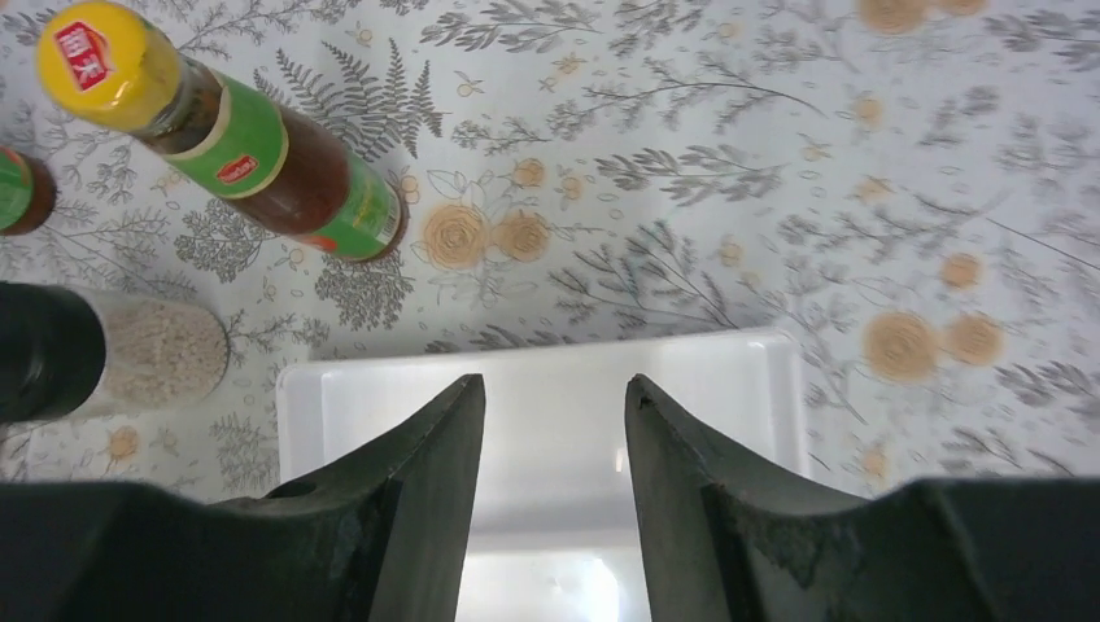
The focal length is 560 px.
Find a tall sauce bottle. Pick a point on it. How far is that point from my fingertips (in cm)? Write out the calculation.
Where the fingertips would meet: at (552, 386), depth ≈ 14.9 cm
Tall sauce bottle: at (253, 152), depth ≈ 19.5 cm
Ahead = object depth - fingertip depth = 19.5 - 14.9 = 4.6 cm
Right of the fingertips ≈ -10.5 cm
Down from the fingertips ≈ -7.6 cm
Straight-line distance = √(ahead² + right² + down²) = √(4.6² + (-10.5)² + (-7.6)²) = 13.8 cm
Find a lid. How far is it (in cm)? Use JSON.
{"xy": [108, 58], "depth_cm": 14.7}
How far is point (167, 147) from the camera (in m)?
0.17
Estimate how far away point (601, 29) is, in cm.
33.6
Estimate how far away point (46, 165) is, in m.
0.35
